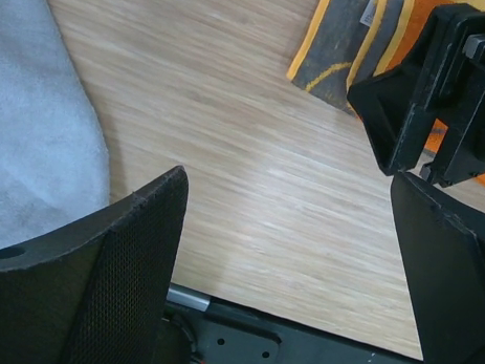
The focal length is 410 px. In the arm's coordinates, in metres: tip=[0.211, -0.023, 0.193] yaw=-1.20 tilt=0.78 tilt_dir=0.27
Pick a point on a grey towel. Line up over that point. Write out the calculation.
Grey towel: pixel (19, 85)
Where the gripper would land: (273, 127)
Gap right in the image ≈ -0.172 m
Gap up in the image ≈ 0.034 m
Image right, in the arm's axes = (cos(yaw), sin(yaw)) = (cos(-1.20), sin(-1.20)) = (0.362, -0.932)
Image up, in the arm's axes = (-sin(yaw), cos(yaw)) = (0.932, 0.362)
Move = gap right × image right + gap up × image up = -0.172 × (0.362, -0.932) + 0.034 × (0.932, 0.362) = (-0.031, 0.173) m
Target = tip + move = (0.211, -0.023) + (-0.031, 0.173) = (0.180, 0.150) m
Distance to move = √((-0.031)² + 0.173²) = 0.176 m
Lined up before the move (within 0.02 m)? 0.176 ≥ 0.02, so no
